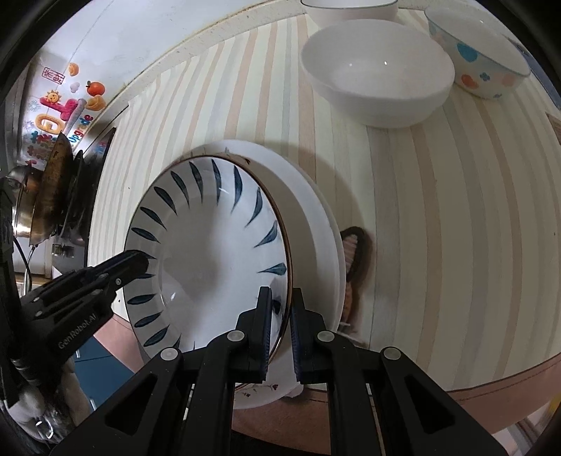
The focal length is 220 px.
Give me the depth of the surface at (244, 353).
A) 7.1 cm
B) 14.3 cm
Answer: A)
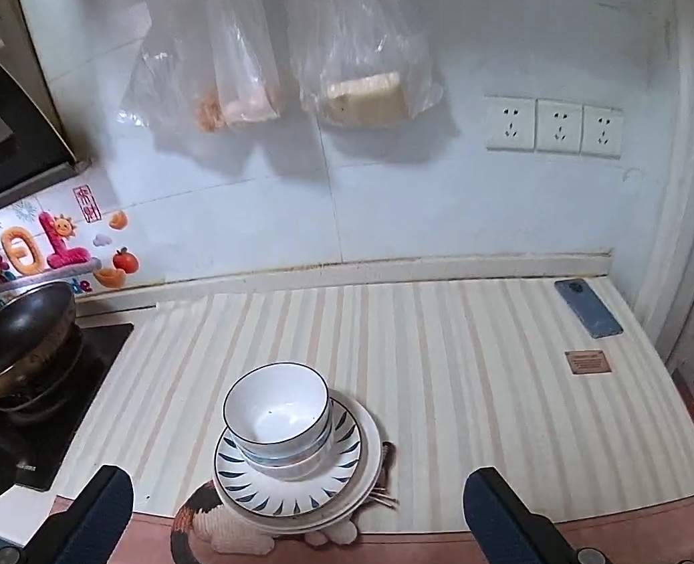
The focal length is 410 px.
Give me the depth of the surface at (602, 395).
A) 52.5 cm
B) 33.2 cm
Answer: A)
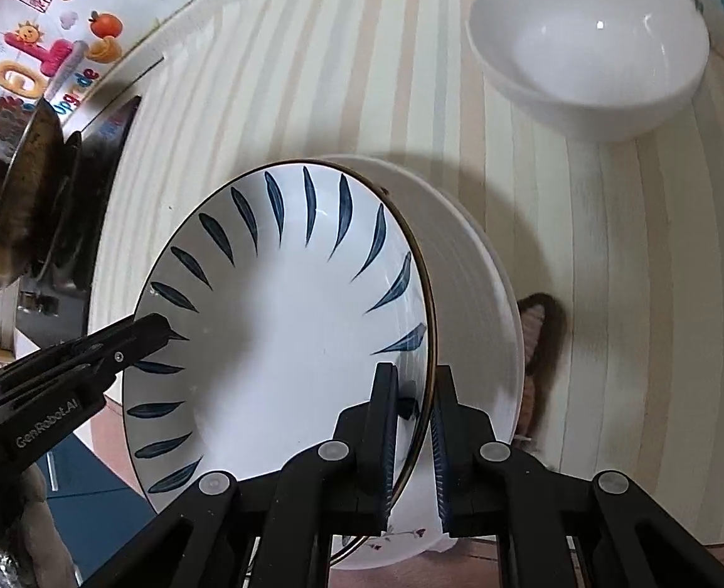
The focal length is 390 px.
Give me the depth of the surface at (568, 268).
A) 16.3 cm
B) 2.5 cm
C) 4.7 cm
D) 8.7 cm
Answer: A)
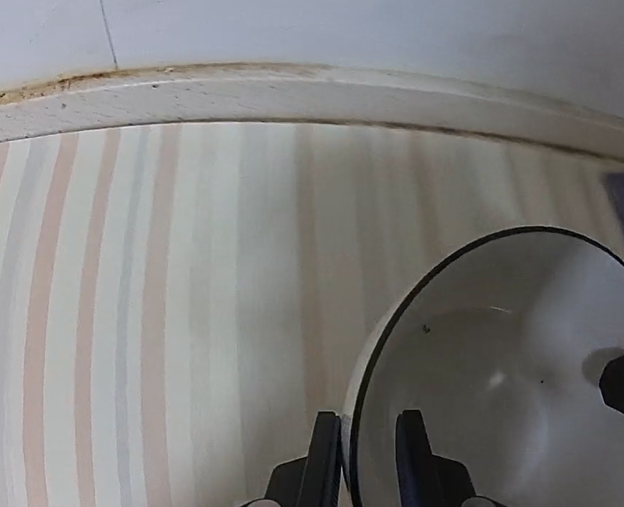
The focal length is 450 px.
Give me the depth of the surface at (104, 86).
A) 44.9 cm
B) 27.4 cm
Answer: B)
